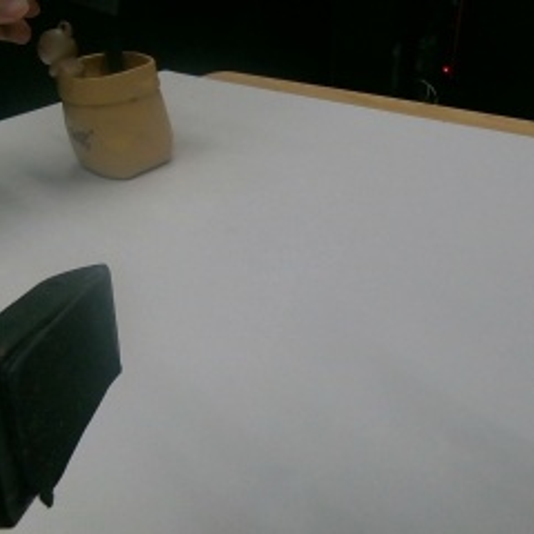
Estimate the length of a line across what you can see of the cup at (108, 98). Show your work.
Real size ≈ 7.5 cm
Opposite edges: (63, 114), (158, 81)
Size in the image = √((158 − 63)² + (114 − 81)²) = 101 px
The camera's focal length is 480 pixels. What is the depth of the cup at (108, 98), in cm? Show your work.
Depth = focal length × real size ÷ size in the image = 480 × 7.5 ÷ 101 = 35.6 cm
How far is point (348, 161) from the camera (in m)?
0.370
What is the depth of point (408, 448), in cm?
16.6
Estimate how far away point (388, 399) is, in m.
0.184
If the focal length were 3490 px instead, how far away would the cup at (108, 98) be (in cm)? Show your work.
Depth = focal length × real size ÷ size in the image = 3490 × 7.5 ÷ 101 = 259.2 cm
